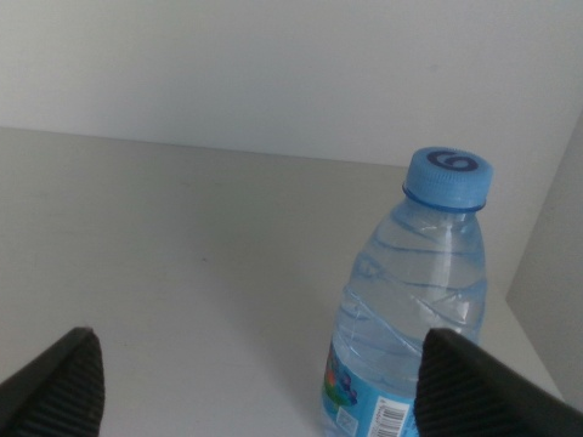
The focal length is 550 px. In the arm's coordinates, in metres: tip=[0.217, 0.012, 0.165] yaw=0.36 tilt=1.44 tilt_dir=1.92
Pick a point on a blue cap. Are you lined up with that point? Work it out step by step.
Blue cap: at (447, 183)
Where the gripper would land, going straight down: below the image
Offset right in the image ≈ 0.072 m
Offset up in the image ≈ 0.098 m
Image right, in the arm's axes = (cos(yaw), sin(yaw)) = (cos(0.36), sin(0.36)) = (0.936, 0.352)
Image up, in the arm's axes = (-sin(yaw), cos(yaw)) = (-0.352, 0.936)
Move = offset right × image right + offset up × image up = 0.072 × (0.936, 0.352) + 0.098 × (-0.352, 0.936) = (0.033, 0.117) m
New position = tip + move = (0.217, 0.012) + (0.033, 0.117) = (0.250, 0.129) m
Distance to move = √(0.033² + 0.117²) = 0.122 m
Lined up (within 0.02 m)? 0.122 ≥ 0.02, so no
